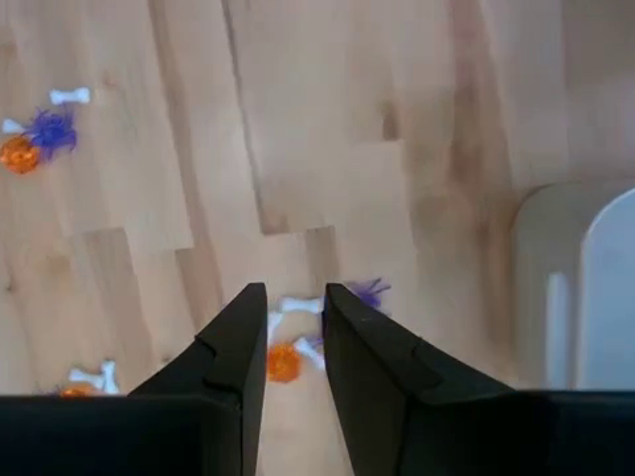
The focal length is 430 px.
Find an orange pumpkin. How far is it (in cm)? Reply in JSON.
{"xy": [19, 152], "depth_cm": 26.7}
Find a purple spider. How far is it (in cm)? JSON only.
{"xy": [50, 131], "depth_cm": 26.5}
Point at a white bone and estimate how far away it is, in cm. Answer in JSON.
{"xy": [81, 94], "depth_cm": 26.0}
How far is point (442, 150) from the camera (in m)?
0.241
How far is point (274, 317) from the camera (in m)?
0.270
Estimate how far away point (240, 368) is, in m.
0.064
